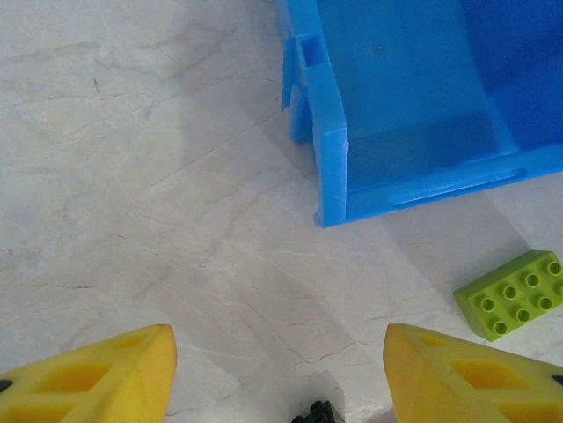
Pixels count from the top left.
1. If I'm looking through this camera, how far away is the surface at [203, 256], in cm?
23.6 cm.
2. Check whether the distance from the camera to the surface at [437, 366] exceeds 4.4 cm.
Yes.
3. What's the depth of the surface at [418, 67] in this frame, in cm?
24.2 cm.
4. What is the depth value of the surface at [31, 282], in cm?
23.4 cm.
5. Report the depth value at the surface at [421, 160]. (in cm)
23.7 cm.
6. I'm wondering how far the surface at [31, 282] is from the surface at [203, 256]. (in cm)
12.0 cm.
